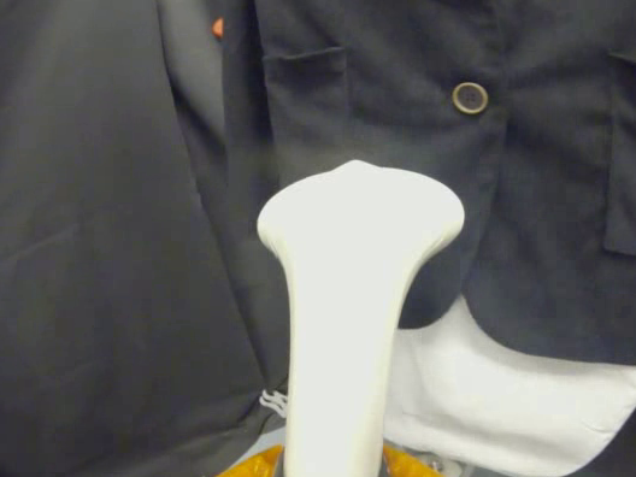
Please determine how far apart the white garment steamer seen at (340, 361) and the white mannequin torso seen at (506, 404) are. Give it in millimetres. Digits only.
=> 235
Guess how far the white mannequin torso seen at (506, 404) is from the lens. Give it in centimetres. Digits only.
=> 26.5
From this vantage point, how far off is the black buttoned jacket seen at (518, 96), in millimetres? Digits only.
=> 197
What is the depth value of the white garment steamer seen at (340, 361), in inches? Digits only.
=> 4.7
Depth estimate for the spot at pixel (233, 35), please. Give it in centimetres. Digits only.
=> 34.6
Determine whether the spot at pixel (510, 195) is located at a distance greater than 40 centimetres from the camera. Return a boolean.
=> False
